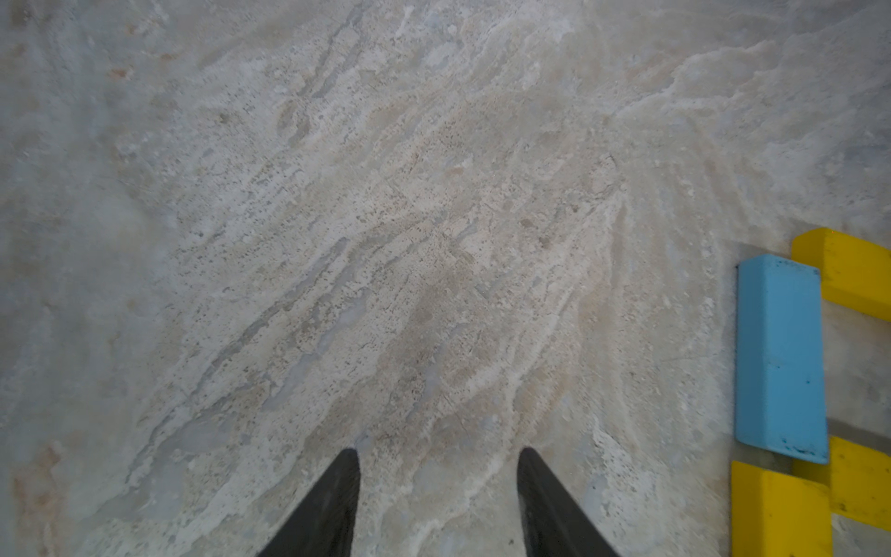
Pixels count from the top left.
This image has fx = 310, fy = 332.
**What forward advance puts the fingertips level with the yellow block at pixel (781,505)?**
1.5 centimetres

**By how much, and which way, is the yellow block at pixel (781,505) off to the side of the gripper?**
right: 14.4 centimetres

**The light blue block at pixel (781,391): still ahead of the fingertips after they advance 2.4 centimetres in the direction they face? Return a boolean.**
true

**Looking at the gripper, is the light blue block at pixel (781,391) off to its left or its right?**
right

